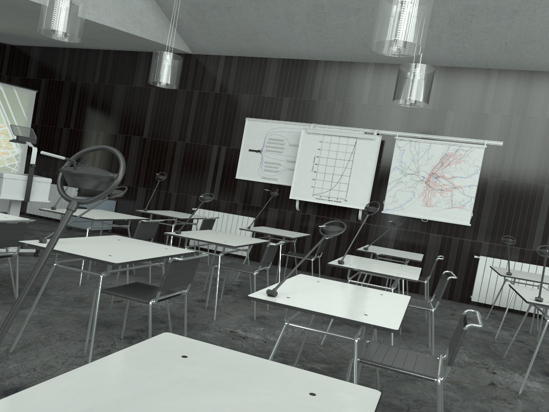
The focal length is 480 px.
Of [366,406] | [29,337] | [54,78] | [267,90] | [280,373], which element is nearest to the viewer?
[366,406]

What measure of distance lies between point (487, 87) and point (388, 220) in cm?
227

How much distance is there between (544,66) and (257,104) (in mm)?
4080

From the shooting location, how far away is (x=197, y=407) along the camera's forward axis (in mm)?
1071

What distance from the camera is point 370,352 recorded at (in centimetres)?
245

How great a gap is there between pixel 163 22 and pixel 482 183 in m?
5.21

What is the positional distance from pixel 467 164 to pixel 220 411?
20.1 feet

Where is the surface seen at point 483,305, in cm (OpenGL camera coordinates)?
(286, -136, -651)

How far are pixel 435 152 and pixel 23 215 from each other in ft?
24.6

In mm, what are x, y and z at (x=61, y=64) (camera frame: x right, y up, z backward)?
(-4033, 2684, -8998)

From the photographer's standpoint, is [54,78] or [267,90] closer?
[267,90]

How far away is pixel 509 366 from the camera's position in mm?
3983

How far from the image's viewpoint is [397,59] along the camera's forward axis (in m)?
6.88

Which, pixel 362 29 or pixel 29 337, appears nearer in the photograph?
pixel 29 337

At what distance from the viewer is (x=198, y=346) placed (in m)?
1.45

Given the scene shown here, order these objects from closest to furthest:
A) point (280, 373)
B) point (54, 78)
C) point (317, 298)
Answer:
point (280, 373)
point (317, 298)
point (54, 78)

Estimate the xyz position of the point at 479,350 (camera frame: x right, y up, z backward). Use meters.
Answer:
(1.86, -1.31, -4.32)

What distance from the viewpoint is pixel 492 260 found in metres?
6.39

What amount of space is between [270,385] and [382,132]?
6161 millimetres

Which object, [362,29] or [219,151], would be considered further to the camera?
[219,151]

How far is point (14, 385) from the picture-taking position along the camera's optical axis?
2.41m

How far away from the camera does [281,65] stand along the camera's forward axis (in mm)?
7575

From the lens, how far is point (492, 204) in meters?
6.48
